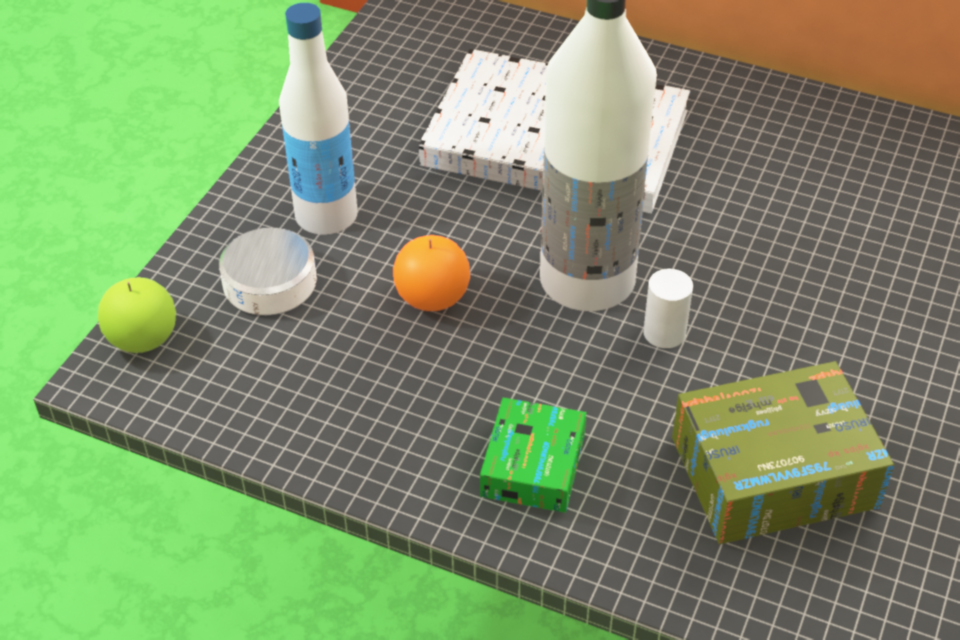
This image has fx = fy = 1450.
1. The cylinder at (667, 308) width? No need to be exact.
Maybe 4 centimeters.
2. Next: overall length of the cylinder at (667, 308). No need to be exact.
7 centimeters or so.
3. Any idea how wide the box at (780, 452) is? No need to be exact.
roughly 15 centimeters
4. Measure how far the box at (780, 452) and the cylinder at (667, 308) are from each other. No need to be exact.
It comes to 18 centimeters.
